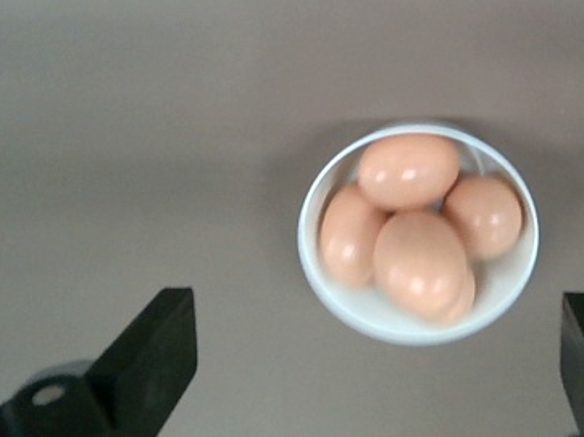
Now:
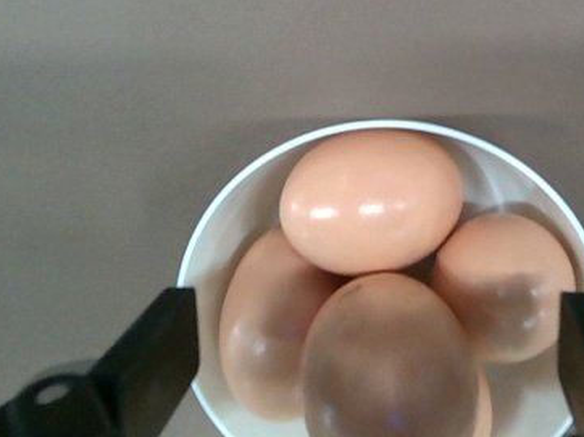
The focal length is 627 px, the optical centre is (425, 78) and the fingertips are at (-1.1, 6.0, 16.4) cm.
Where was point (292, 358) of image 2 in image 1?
[366, 255]
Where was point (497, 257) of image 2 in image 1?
[479, 202]
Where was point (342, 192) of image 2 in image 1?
[392, 167]
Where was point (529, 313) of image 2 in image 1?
[495, 232]
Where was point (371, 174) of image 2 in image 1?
[408, 157]
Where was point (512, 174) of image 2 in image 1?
[490, 158]
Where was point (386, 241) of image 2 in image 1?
[416, 192]
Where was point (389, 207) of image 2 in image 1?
[418, 174]
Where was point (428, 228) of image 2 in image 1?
[440, 185]
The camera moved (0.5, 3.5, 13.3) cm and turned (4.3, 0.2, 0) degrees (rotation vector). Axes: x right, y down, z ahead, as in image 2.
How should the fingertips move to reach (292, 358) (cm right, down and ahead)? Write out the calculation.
Same point in image 1: (366, 255)
Lens distortion: small
With the camera's turn undone = (366, 255) rotated by (-4.3, -0.2, 0) degrees = (362, 307)
Disparity in x = 362 - 292 = 70 px
Pixels from centre = 362 - 425 = -63 px
Depth = (focal length * move right - pixels from centre * move ahead) / disparity = (627 * 0.5 - (-63) * 13.3) / 70 = (313.5 - (-837.9)) / 70 = 1151.4 / 70 = 16.4 cm
Right of the camera = (x - centre x) * depth / focal length = (292 - 425) * 16.4 / 627 = -3.5 cm
Down from the camera = (y - centre y) * depth / focal length = (358 - 78) * 16.4 / 627 = 7.3 cm
Offset = (right, down, depth) - fingertips = (-3.5, 7.3, 16.4) - (-1.1, 6.0, 16.4) = (-2.4, 1.3, 0.0) cm
If I closed now, would that point be between the fingertips? maybe
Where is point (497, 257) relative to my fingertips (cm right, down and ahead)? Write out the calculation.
Same point in image 1: (479, 202)
Lens distortion: small, but the parallax is too slight for a reliable depth
Depth: about 17.4 cm
Right of the camera = (x - centre x) * depth / focal length = (497 - 425) * 17.4 / 627 = 2.0 cm
Down from the camera = (y - centre y) * depth / focal length = (257 - 78) * 17.4 / 627 = 5.0 cm
Offset = (right, down, depth) - fingertips = (2.0, 5.0, 17.4) - (-1.1, 6.0, 16.4) = (3.1, -1.0, 1.0) cm
If I closed now, would that point be between the fingertips? maybe
